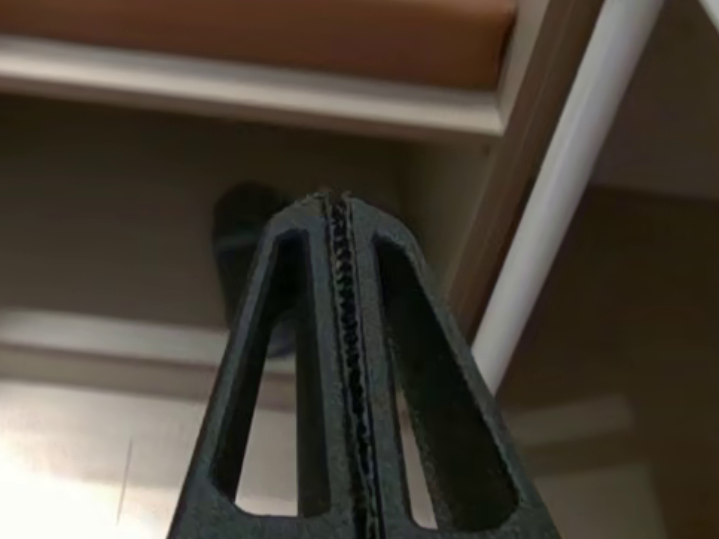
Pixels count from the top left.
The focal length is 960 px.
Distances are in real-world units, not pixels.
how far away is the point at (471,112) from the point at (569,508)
46.1 centimetres
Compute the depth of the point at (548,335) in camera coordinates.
122.4 centimetres
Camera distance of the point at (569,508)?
105.5 centimetres
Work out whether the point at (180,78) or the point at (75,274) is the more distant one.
The point at (75,274)
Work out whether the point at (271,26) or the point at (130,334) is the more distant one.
The point at (130,334)
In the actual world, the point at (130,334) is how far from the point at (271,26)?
40.0 centimetres
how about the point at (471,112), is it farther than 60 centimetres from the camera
Yes
